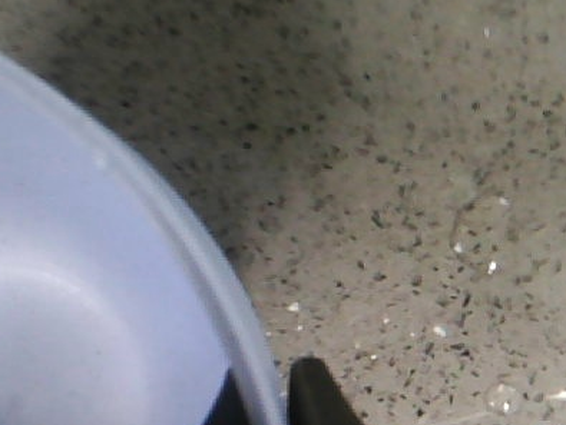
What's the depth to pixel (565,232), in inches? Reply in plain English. The z-distance from the camera to pixel (565,232) is 6.6 in.
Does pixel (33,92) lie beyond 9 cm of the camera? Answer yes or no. Yes
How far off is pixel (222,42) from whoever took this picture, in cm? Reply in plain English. Along the camera's viewing axis, pixel (222,42) is 17.9 cm out.
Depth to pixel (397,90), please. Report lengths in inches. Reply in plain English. Pixel (397,90) appears at a camera distance of 6.8 in.
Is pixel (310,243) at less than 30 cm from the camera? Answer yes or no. Yes
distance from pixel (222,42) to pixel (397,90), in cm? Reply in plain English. The actual distance between pixel (222,42) and pixel (397,90) is close to 4.6 cm.
